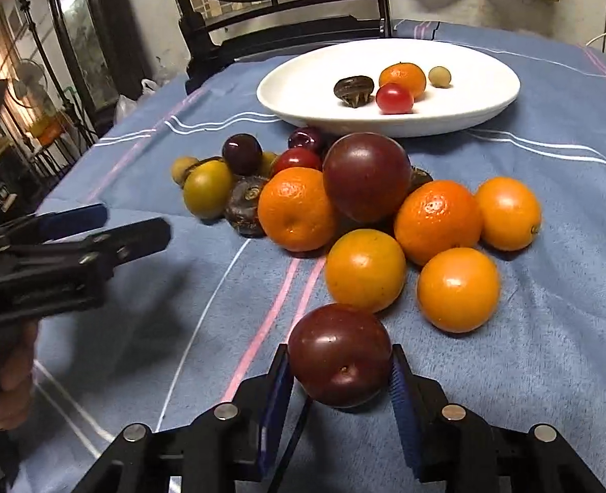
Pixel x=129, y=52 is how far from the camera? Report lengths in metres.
Around 1.158 m
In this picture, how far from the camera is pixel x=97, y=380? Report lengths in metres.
Around 0.153 m
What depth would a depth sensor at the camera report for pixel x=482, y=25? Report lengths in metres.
Around 0.739 m
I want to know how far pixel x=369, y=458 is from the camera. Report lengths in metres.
Around 0.098 m
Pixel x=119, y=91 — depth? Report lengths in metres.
Around 1.280 m
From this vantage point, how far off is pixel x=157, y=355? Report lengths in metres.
Around 0.154 m
